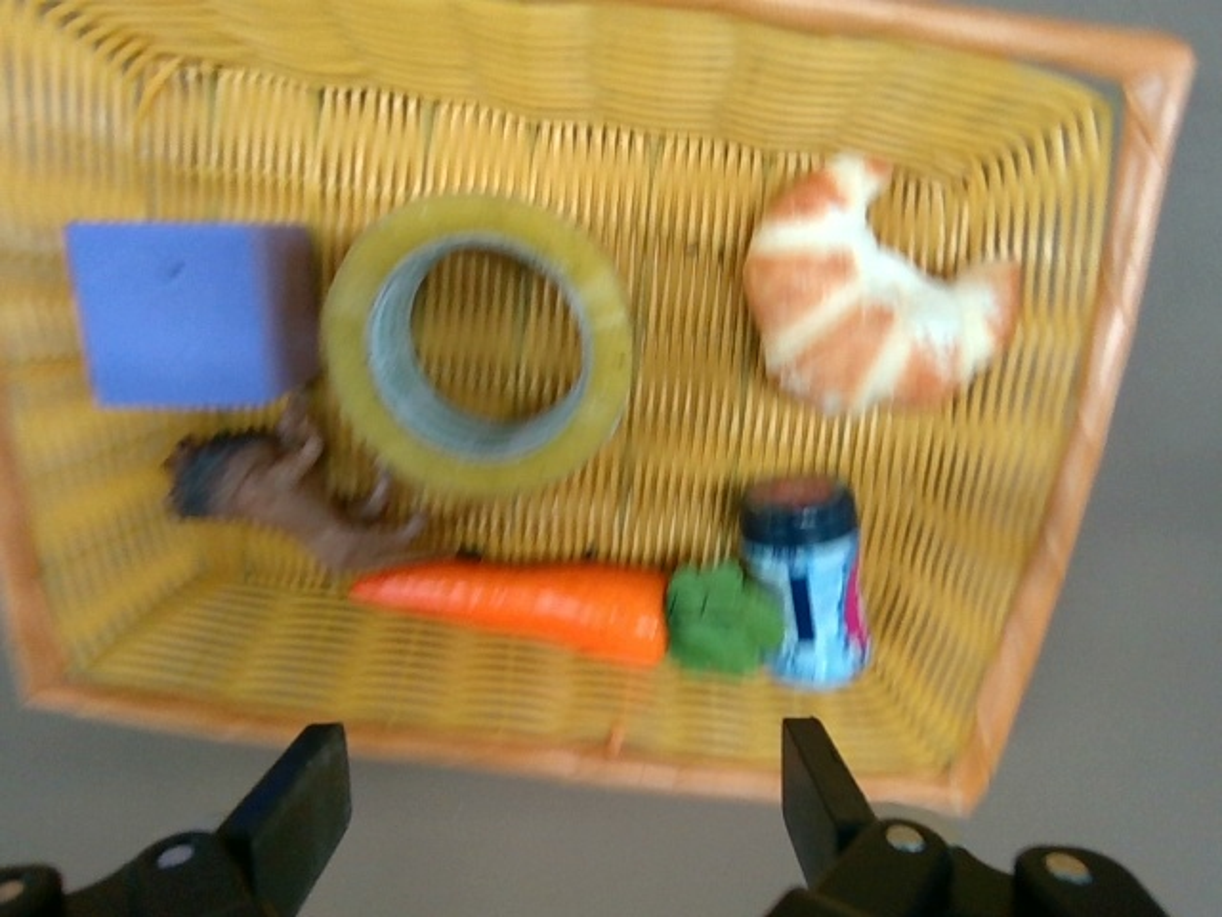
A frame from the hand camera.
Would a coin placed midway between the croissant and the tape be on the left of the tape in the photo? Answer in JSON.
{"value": "no"}
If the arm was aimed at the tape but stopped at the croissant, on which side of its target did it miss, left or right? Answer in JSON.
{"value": "right"}
